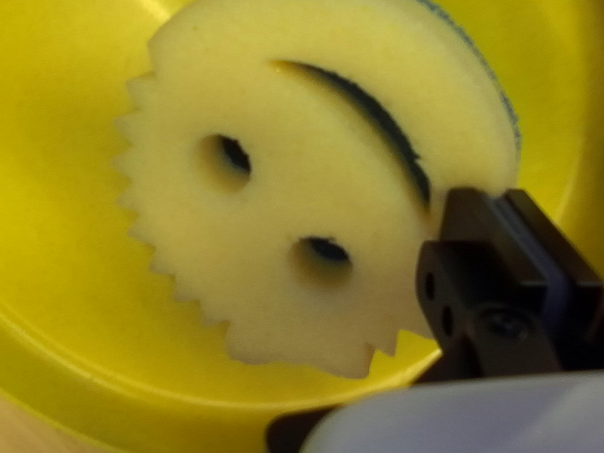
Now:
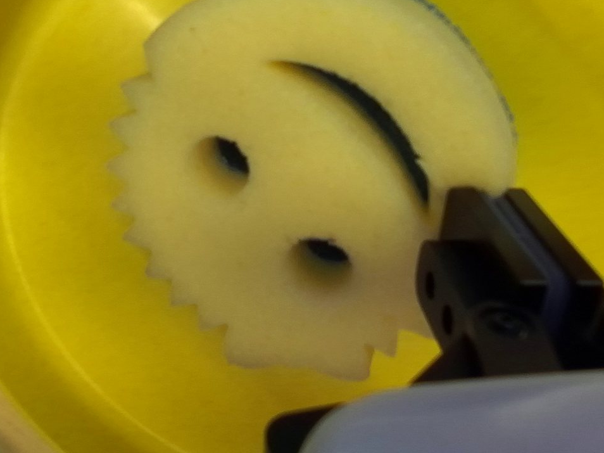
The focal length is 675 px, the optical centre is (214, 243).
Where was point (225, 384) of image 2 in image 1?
[108, 280]
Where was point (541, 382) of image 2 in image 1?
on the gripper
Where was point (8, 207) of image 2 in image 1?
out of view
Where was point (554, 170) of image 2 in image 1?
hidden
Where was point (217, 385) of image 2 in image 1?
[100, 281]
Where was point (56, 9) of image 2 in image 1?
out of view
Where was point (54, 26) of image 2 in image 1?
out of view
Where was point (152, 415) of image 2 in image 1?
[36, 312]
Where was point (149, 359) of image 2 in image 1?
[33, 251]
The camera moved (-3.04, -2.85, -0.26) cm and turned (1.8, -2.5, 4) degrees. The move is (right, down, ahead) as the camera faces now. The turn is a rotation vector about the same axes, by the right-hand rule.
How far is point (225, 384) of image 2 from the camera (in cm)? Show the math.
Same point in image 1: (108, 280)
Lens distortion: small
Without the rotation = (108, 280) rotated by (-1.8, 2.5, -4) degrees = (141, 307)
Shift in x = 141 − 225 = -84 px
Pixels from centre = 141 − 214 = -73 px
Depth = (focal length × move right − pixels from centre × move ahead) ÷ shift = (675 × (-3.04) − (-73) × (-0.26)) ÷ (-84) = (-2052 − 18.98) ÷ (-84) = -2070.98 ÷ (-84) = 24.7 cm
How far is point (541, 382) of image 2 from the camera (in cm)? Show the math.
Same point in image 1: it moves with the camera, so can't triangulate
Estimated depth ≈ 8.0 cm
